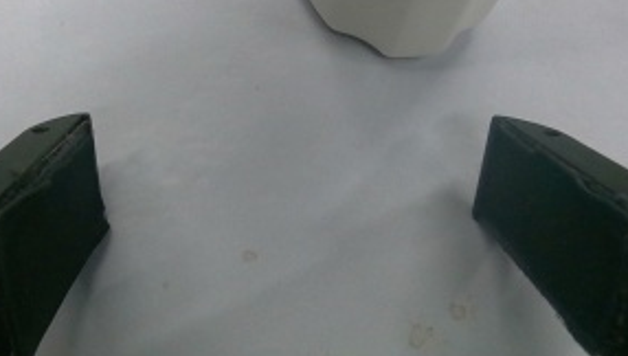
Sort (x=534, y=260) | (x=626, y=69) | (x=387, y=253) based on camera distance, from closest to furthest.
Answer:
(x=534, y=260), (x=387, y=253), (x=626, y=69)

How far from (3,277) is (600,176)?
0.086m

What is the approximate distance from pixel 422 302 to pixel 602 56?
8.3 centimetres

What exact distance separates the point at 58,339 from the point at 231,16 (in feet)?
0.282

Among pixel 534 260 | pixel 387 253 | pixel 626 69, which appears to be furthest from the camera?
pixel 626 69

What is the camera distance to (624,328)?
0.071 metres

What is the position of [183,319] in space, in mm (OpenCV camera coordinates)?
(-27, 29, 96)

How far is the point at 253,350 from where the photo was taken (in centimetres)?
9.7

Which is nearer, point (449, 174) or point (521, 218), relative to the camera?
point (521, 218)

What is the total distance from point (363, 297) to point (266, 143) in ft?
0.131

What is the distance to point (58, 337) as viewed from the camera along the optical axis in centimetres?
9.2

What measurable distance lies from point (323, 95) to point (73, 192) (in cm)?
6.3

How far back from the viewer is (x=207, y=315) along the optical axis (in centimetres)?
9.7

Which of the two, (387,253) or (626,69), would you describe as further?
(626,69)

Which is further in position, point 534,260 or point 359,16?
point 359,16

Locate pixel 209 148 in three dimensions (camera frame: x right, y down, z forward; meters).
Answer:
(-0.024, -0.007, 0.109)

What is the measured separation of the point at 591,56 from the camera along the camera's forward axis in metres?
0.131

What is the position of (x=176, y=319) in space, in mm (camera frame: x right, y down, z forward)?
(-28, 29, 96)

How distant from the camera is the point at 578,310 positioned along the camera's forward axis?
0.252ft

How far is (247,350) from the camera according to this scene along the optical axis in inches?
3.79

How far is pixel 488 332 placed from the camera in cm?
10.4

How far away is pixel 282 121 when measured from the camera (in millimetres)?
114

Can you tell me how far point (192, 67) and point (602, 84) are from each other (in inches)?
4.11
